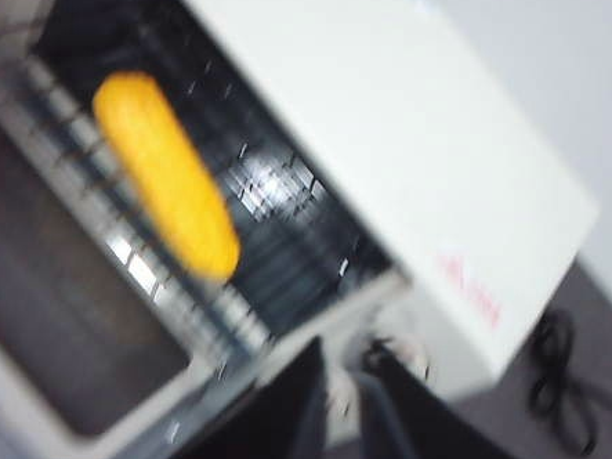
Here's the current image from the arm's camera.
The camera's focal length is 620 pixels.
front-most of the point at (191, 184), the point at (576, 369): the point at (191, 184)
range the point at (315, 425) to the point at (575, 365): 25.4 in
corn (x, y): (165, 174)
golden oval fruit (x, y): not in the image
